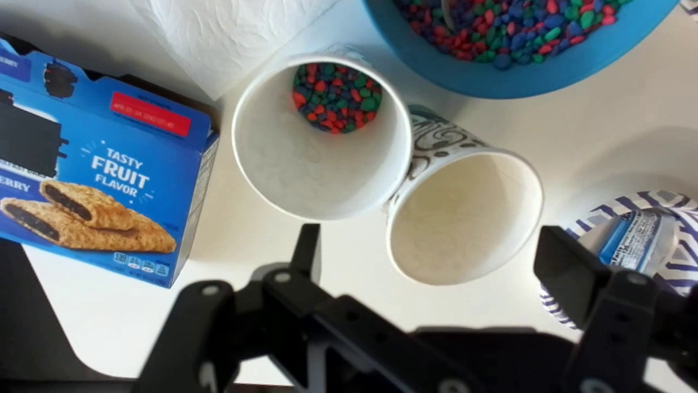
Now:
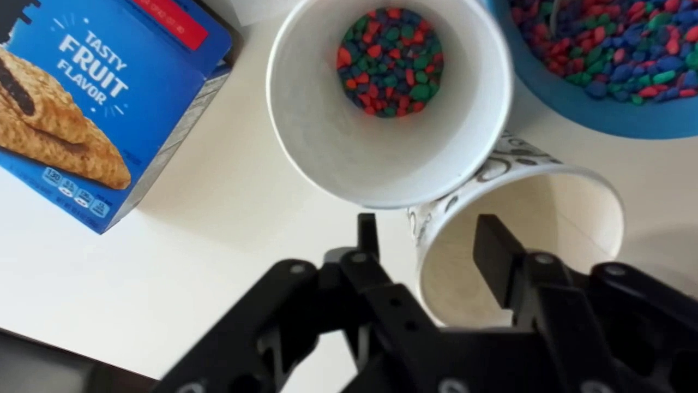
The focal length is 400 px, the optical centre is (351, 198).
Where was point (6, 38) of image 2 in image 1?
[54, 172]
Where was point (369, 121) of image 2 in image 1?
[336, 140]
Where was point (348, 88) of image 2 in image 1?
[311, 120]
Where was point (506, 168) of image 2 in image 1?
[427, 164]
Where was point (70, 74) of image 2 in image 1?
[106, 182]
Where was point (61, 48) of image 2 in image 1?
[93, 166]
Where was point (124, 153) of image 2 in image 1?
[164, 225]
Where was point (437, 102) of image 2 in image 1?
[382, 110]
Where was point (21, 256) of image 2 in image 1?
[118, 321]
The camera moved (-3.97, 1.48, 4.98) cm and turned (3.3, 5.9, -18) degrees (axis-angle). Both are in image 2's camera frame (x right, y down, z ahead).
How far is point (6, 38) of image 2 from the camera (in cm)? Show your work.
Match in image 1: (54, 172)
Lens distortion: small
With the camera's turn undone = (54, 172) rotated by (-3.3, -5.9, 18) degrees = (10, 89)
Disparity in y = 89 - 38 = 51 px
Pixels from centre = 89 - 198 = -109 px
Depth = (focal length * move down - pixels from centre * move ahead) / disparity = (400 * 1.48 - (-109) * 4.98) / 51 = (592 - (-542.82)) / 51 = 1134.82 / 51 = 22.3 cm
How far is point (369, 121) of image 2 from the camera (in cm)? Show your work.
Match in image 1: (336, 140)
Lens distortion: small
With the camera's turn undone = (336, 140) rotated by (-3.3, -5.9, 18) degrees = (311, 154)
Disparity in x = 311 - 369 = -58 px
Pixels from centre = 311 - 351 = -40 px
Depth = (focal length * move right - pixels from centre * move ahead) / disparity = (400 * (-3.97) - (-40) * 4.98) / (-58) = (-1588 - (-199.2)) / (-58) = -1388.8 / (-58) = 23.9 cm
